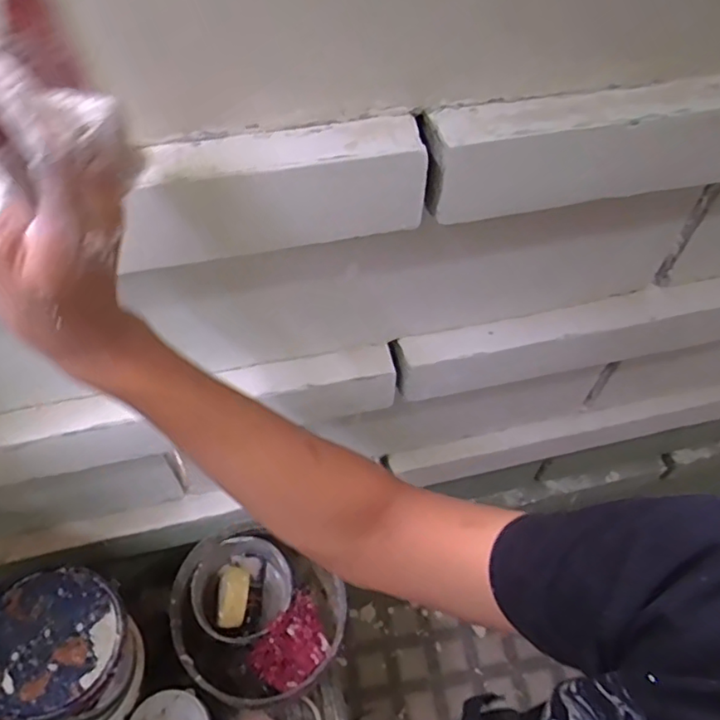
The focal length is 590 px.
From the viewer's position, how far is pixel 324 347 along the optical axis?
66.1 centimetres

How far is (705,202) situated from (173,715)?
88.8 cm

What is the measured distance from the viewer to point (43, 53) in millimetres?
272

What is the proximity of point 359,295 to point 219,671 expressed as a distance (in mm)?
684

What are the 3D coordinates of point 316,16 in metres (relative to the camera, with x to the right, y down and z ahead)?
(-0.032, -0.252, 0.435)

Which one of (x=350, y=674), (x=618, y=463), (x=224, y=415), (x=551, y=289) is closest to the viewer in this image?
(x=224, y=415)

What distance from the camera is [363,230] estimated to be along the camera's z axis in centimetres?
48.0

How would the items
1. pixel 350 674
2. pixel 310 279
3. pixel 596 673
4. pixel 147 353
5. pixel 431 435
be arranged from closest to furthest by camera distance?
pixel 596 673, pixel 147 353, pixel 310 279, pixel 431 435, pixel 350 674

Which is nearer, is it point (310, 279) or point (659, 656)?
point (659, 656)

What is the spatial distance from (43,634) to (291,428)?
44.3 cm

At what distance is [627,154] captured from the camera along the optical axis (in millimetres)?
468

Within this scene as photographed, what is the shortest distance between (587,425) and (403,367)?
42.1 cm

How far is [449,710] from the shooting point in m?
1.36

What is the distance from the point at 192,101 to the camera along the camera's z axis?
41.1cm

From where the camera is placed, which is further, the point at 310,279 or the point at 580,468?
the point at 580,468

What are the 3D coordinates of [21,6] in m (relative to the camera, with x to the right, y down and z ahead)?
(-0.141, -0.147, 0.246)

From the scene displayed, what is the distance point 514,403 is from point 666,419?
26.4 centimetres

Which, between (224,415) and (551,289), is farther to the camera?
(551,289)

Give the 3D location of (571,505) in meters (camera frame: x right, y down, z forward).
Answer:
(0.411, 0.283, 1.154)

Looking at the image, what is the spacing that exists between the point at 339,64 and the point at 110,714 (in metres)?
0.78

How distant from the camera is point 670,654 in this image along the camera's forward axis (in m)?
0.24

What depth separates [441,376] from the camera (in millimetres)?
677

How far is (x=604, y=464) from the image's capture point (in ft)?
3.85
